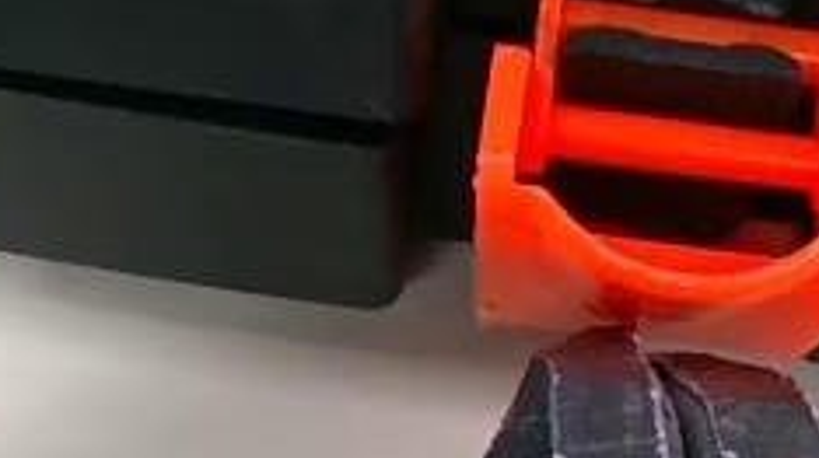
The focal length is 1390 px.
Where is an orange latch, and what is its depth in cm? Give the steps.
Location: (733, 225)
Opposite edges: (674, 333), (711, 20)
Apparent size = √((711 − 674)² + (333 − 20)²) = 315 px
Physical size ≈ 2.1 cm
Depth = focal length × physical size ÷ apparent size = 1390 × 2.1 ÷ 315 = 9.3 cm
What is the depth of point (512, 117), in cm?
8.7
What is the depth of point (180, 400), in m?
0.117
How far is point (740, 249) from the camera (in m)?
0.092
